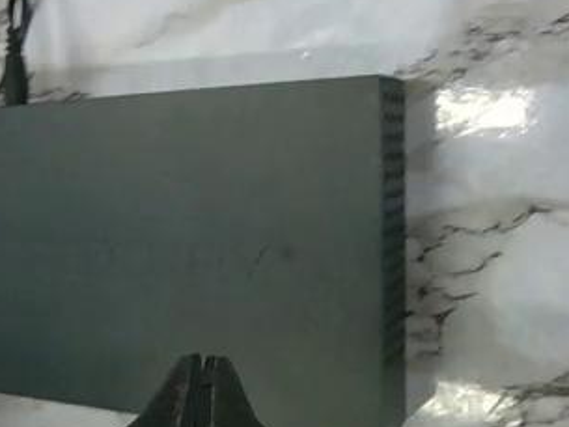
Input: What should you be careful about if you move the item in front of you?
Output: Grip its edges firmly and avoid tugging any cables.
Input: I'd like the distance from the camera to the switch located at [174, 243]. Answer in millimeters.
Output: 213
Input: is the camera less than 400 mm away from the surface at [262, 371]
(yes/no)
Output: yes
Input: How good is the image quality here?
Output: The picture is rather soft and dim, with bright glare reflecting off the shiny surface.
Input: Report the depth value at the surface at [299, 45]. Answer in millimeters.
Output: 221
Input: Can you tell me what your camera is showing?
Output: I can see a flat, dark grey box with openings along one side lying on a glossy, white marble-patterned surface, with something black and cable-like at the upper left and the tips of my gripper at the bottom.
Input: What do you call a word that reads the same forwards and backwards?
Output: A palindrome
